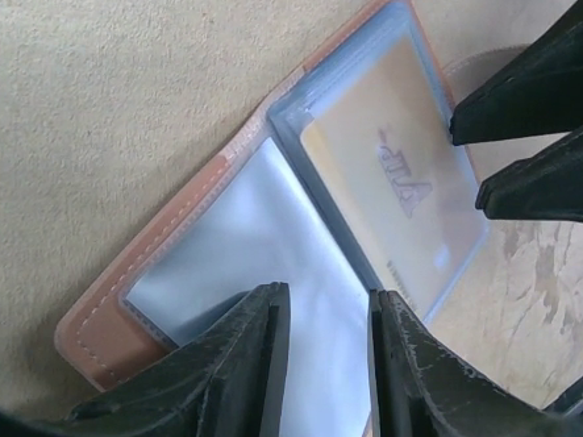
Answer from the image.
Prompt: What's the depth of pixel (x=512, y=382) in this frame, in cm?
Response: 28.8 centimetres

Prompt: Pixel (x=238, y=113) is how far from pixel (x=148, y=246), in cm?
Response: 4.4 centimetres

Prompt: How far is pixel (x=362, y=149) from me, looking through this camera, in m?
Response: 0.167 metres

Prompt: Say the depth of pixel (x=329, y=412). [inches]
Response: 6.7 inches

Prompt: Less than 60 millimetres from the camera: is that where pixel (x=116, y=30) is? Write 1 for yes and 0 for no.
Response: 0

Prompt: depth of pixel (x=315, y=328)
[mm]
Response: 167 millimetres

